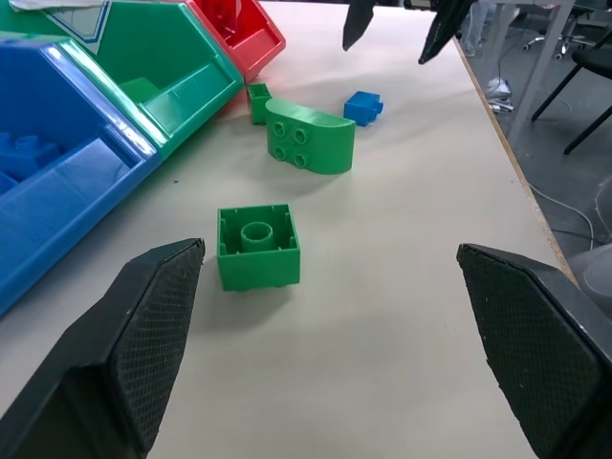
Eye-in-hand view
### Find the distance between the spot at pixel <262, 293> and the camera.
0.157 metres

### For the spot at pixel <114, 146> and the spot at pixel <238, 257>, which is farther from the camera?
The spot at pixel <114, 146>

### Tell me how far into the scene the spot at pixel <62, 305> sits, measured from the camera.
0.150 metres

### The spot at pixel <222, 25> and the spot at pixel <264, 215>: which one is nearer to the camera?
The spot at pixel <264, 215>

